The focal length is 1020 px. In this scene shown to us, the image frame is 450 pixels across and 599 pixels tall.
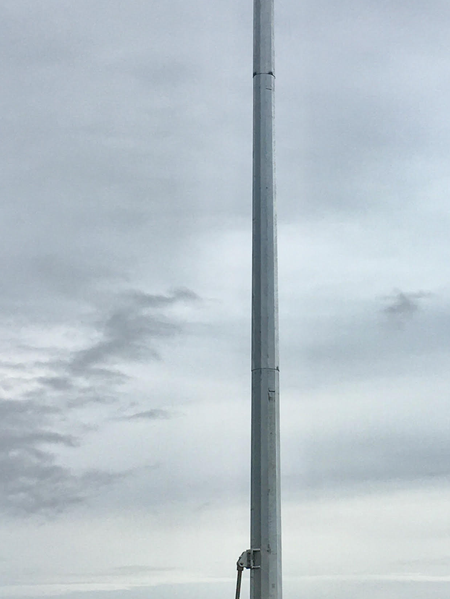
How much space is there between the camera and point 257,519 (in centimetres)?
1652

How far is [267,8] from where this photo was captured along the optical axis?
1894cm

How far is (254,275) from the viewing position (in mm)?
17747

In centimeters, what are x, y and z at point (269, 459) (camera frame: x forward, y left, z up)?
(1668, -75, -262)

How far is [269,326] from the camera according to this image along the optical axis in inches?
685

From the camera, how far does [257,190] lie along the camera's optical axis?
59.5ft

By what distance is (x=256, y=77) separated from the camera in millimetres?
18747

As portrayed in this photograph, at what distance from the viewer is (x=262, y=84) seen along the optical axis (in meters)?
18.6

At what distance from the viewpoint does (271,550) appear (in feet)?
53.4

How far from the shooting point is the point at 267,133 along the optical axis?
18.3 meters

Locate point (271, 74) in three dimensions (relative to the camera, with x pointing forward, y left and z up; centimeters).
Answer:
(1871, -87, 412)
